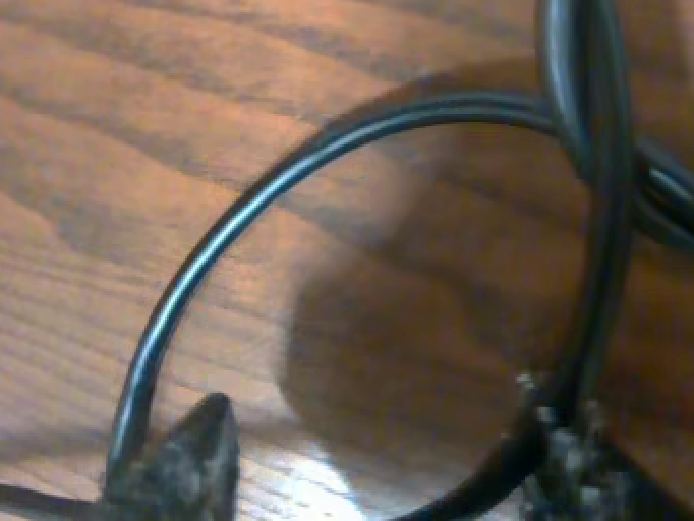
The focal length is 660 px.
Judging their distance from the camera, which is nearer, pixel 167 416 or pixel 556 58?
pixel 556 58

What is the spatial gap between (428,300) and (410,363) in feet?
0.03

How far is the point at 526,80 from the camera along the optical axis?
9.3cm

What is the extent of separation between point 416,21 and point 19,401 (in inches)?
4.17

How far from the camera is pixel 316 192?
0.11 m

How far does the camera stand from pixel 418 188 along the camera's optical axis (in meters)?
0.10

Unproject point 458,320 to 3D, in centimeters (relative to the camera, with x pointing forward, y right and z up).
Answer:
(10.0, 1.7, -0.9)

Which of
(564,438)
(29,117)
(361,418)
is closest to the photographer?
(564,438)

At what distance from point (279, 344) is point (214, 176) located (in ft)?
0.10

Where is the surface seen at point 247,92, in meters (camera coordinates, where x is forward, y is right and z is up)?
(0.110, -0.017, 0.028)

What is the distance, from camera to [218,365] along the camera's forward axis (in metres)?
0.12

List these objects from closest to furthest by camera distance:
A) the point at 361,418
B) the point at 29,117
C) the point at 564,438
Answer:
1. the point at 564,438
2. the point at 361,418
3. the point at 29,117

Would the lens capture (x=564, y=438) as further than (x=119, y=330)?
No

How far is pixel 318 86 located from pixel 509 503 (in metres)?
0.07

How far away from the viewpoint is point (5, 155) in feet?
0.43

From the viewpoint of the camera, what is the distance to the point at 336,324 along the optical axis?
0.353ft

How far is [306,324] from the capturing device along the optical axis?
11.0 cm

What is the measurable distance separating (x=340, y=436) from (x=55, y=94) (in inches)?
3.25

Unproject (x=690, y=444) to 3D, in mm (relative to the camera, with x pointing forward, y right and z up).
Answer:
(90, 47, -25)

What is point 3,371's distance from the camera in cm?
13.6

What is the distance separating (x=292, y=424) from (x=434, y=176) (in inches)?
1.88

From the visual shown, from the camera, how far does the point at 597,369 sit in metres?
0.09

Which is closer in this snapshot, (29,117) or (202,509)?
(202,509)
